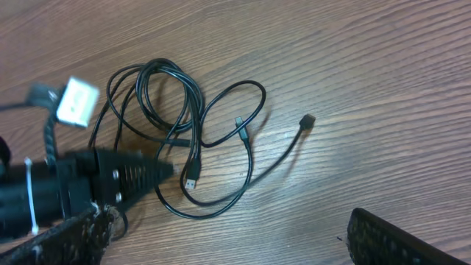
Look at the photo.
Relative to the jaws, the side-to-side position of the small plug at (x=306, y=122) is 92 mm right.
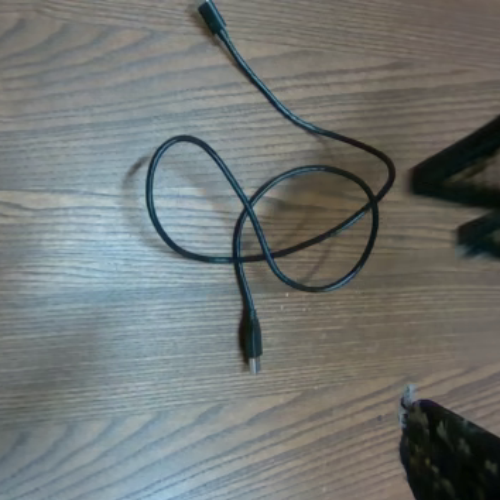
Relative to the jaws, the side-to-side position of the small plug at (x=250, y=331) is 51 mm right.
